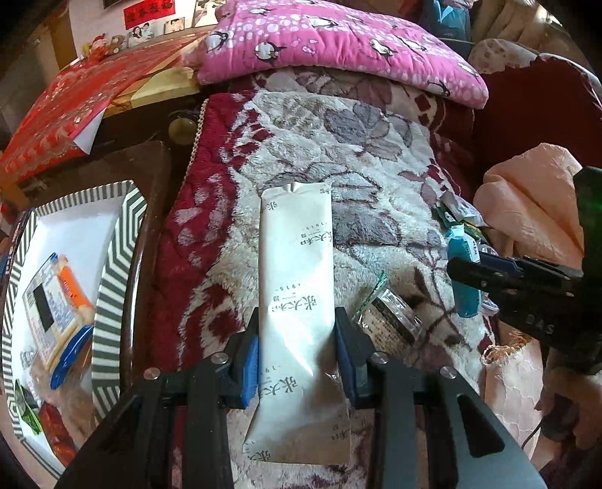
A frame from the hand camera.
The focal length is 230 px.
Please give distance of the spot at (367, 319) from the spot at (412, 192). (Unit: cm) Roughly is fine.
19 centimetres.
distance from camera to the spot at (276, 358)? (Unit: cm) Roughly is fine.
9 centimetres.
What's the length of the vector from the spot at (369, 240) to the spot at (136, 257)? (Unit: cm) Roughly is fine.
22 centimetres.
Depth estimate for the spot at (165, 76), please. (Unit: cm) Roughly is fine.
35 centimetres.
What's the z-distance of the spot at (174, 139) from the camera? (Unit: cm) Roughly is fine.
44 centimetres.
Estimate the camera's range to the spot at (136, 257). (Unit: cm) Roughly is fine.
18 centimetres.
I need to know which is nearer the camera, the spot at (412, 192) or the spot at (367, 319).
The spot at (367, 319).
